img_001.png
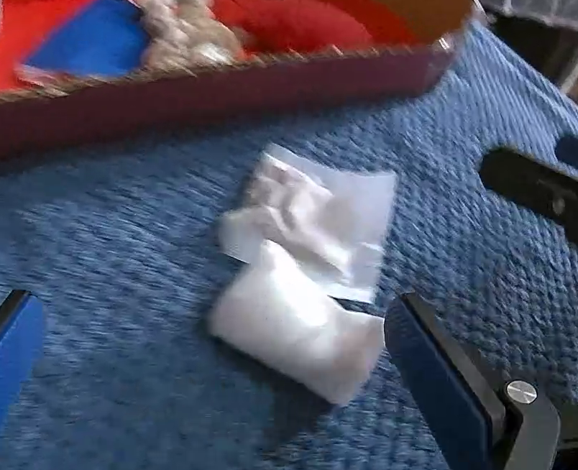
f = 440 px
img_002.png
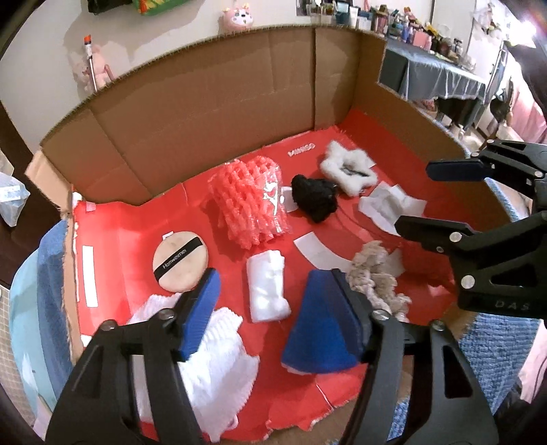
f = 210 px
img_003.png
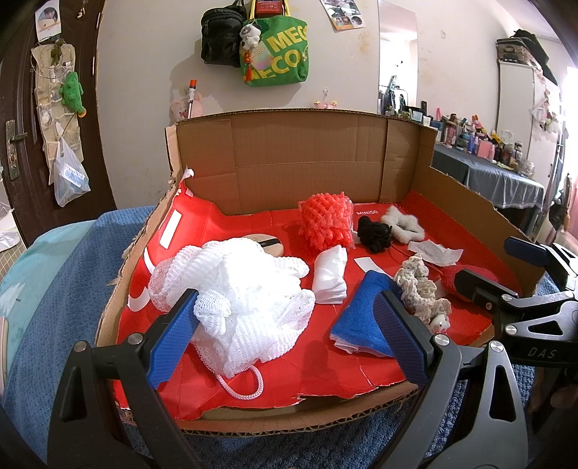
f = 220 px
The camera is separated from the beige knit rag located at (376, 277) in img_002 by 13.6cm.
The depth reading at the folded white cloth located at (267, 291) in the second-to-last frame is 13.5cm.
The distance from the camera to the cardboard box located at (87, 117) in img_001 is 14.0cm.
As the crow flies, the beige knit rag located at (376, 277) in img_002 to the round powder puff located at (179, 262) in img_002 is 15.4cm.
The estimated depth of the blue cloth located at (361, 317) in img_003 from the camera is 14.2cm.
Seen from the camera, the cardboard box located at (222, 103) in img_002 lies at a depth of 17.0cm.
